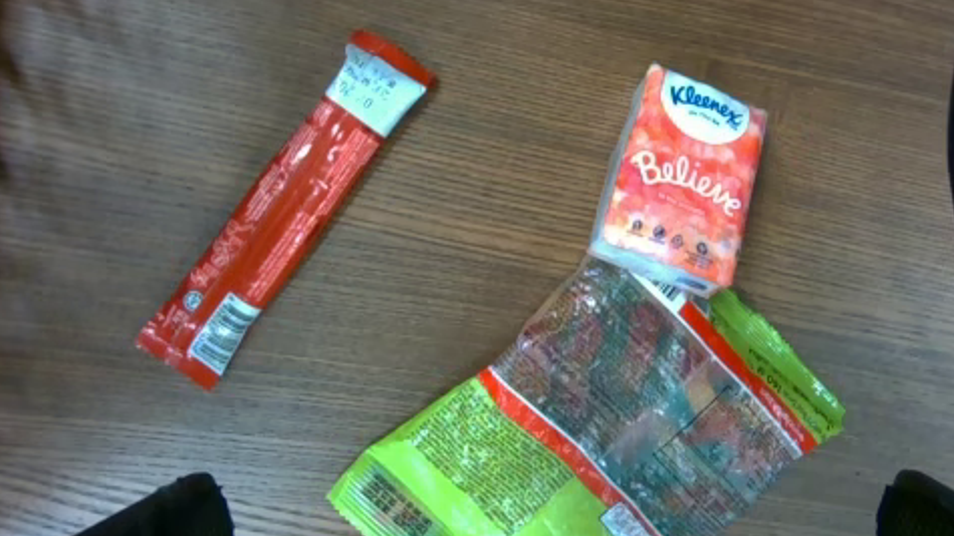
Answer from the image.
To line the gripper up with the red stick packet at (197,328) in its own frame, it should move 0.139 meters to the left and 0.055 meters down.
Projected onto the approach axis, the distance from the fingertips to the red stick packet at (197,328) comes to 0.145 meters.
